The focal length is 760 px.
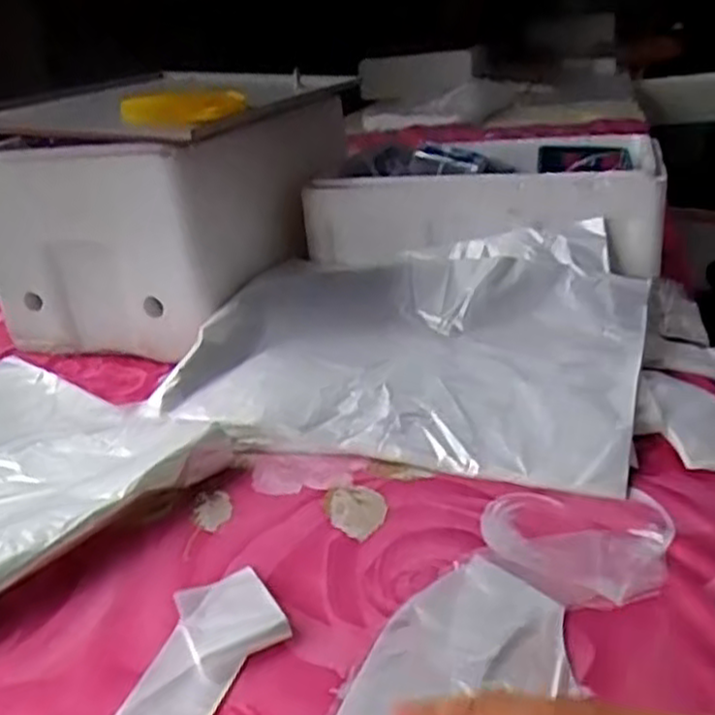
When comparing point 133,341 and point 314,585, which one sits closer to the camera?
point 314,585

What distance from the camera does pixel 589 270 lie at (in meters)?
0.763

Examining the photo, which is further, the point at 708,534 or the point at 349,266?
the point at 349,266

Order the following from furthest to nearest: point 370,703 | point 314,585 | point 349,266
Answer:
point 349,266 > point 314,585 > point 370,703

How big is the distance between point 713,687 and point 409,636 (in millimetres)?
164

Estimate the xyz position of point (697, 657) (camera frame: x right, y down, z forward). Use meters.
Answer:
(0.185, 0.164, 0.417)

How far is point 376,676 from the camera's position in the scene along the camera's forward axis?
42.4cm

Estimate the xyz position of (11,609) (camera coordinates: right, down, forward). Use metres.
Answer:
(-0.225, 0.164, 0.495)

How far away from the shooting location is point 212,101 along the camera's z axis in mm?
763

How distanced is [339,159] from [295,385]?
0.373 m

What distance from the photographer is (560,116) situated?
2149 millimetres

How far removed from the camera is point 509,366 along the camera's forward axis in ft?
2.211

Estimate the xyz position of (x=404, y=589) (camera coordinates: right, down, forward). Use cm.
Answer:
(3.0, 14.8, 48.9)

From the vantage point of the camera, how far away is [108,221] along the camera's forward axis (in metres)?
0.737

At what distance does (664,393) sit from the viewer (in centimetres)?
65.3

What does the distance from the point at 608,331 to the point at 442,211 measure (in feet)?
0.704

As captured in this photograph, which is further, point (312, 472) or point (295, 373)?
point (295, 373)

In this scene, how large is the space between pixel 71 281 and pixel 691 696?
2.167 ft

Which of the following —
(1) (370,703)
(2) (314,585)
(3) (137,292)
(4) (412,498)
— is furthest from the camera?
(3) (137,292)

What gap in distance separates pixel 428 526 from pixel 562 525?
9.2cm

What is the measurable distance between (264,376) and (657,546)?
0.358 m

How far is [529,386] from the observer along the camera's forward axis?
25.08 inches

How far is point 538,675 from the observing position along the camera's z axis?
1.380 feet
